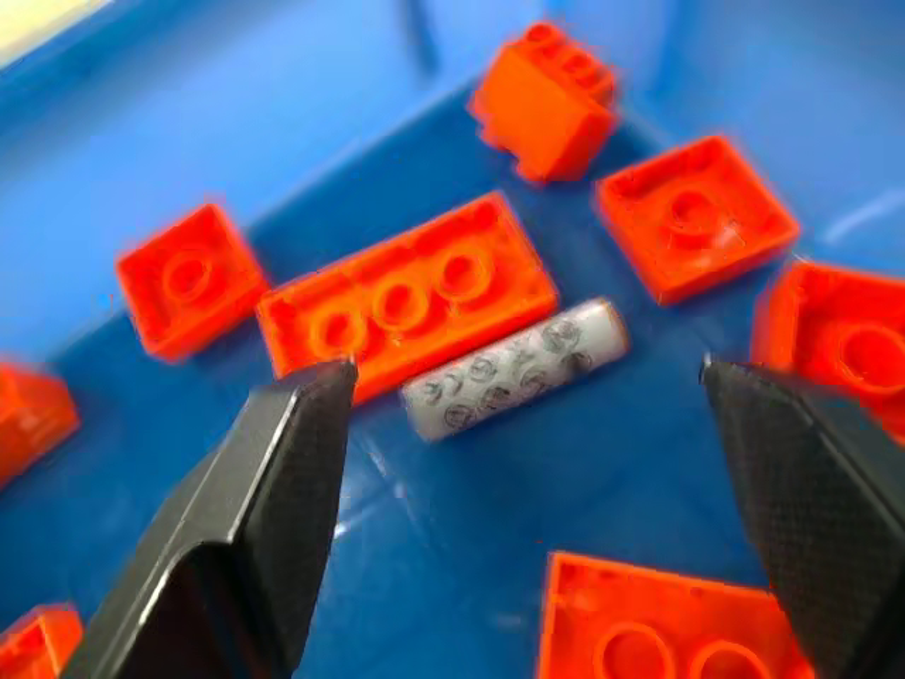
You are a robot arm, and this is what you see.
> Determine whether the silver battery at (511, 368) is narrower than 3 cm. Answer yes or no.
Yes.
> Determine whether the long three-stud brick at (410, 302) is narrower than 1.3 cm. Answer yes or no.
No.
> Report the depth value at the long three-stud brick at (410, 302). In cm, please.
Estimated at 13.3 cm.
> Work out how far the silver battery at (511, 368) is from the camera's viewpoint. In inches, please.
The camera is 4.8 in from the silver battery at (511, 368).
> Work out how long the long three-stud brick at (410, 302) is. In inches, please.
2.6 in or so.
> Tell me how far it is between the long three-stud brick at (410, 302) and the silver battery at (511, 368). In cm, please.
About 2.9 cm apart.
